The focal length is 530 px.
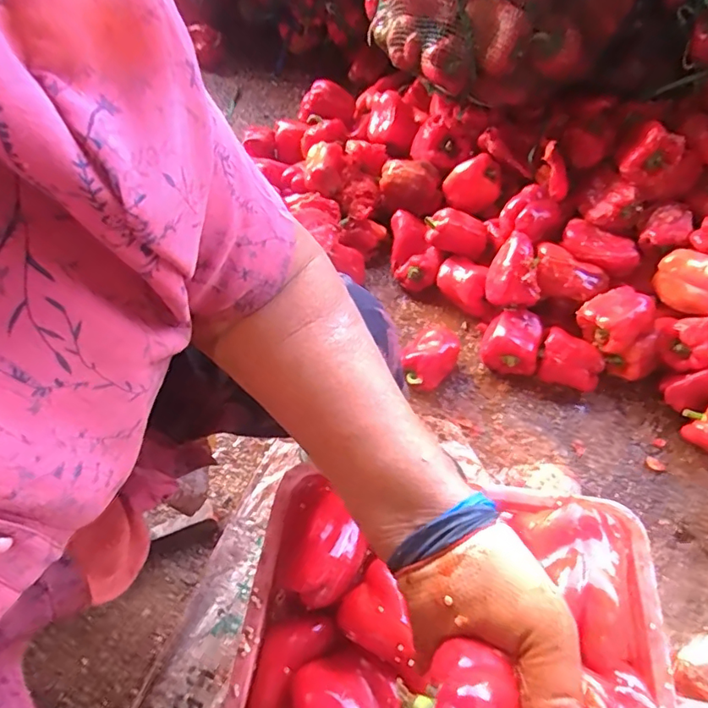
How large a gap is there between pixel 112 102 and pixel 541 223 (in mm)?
823

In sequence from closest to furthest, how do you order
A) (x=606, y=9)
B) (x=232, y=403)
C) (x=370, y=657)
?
(x=232, y=403)
(x=370, y=657)
(x=606, y=9)

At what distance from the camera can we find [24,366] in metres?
0.210

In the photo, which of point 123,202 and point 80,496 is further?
point 80,496

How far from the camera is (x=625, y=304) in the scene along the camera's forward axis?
0.797 meters

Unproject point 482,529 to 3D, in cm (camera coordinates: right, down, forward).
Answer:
(7.0, 9.6, 28.8)

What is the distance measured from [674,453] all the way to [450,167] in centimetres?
60.1

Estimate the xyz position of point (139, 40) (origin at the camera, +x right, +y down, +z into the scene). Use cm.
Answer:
(-7.1, -10.3, 17.3)

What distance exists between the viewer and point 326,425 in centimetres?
30.7

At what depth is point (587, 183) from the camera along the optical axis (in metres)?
0.914

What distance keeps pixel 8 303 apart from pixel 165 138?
84 millimetres

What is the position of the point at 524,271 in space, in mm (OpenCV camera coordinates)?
(272, -132, 836)

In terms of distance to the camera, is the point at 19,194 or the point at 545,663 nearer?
the point at 19,194

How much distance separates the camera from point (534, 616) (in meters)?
0.253

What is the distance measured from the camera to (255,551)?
75.2 cm

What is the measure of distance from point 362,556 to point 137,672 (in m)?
0.425

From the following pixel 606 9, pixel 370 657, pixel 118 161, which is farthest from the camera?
pixel 606 9

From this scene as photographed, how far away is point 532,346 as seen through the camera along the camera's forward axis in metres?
0.832

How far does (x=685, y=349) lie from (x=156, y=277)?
829mm

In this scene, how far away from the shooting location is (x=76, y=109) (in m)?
0.158

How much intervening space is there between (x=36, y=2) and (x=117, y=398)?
0.167 meters

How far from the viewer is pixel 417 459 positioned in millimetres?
300

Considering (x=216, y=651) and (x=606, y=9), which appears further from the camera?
(x=606, y=9)
